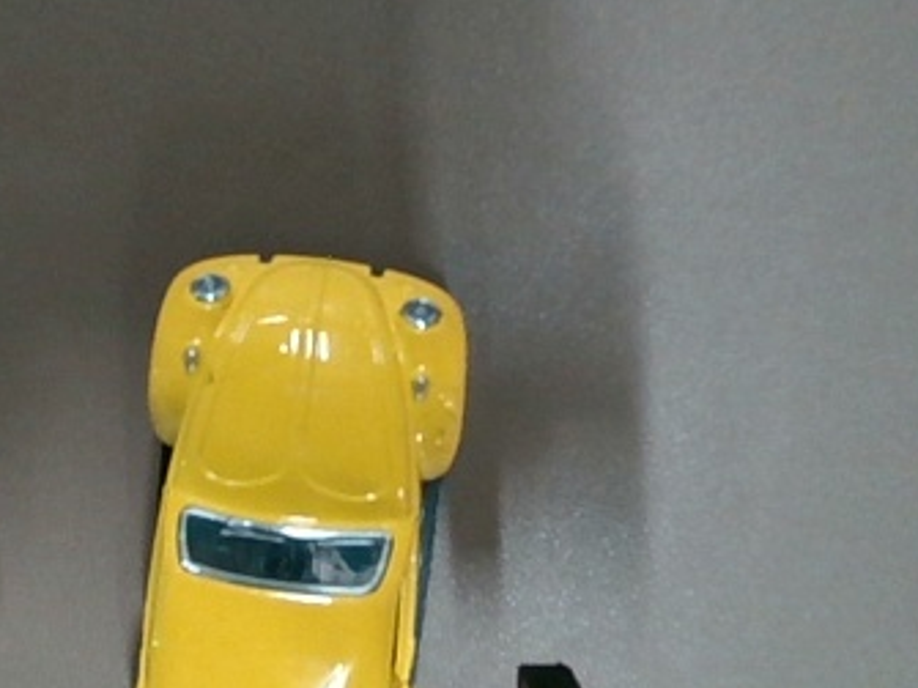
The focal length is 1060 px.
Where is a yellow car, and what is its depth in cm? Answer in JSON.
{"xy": [308, 379], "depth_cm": 13.3}
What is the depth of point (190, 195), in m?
0.163
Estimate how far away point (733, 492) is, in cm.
16.6
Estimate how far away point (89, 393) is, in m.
0.171
